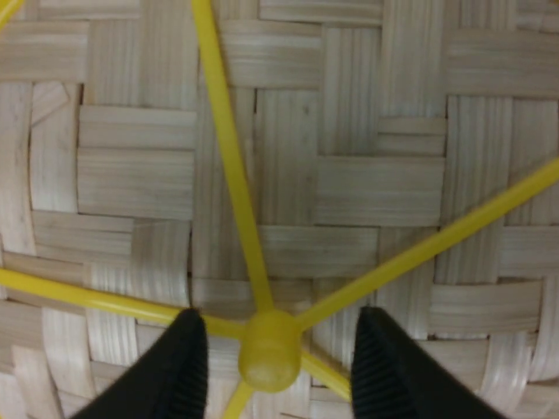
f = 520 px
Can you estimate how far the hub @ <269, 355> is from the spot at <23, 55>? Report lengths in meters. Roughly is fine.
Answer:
About 0.09 meters.
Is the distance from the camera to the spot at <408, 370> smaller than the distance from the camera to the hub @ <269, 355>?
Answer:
Yes.
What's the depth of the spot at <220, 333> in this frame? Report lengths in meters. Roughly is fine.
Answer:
About 0.13 meters.
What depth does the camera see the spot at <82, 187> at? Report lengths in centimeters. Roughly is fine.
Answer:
About 12 centimeters.
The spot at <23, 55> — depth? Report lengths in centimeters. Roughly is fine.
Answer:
About 12 centimeters.
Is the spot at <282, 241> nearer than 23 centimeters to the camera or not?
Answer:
Yes.
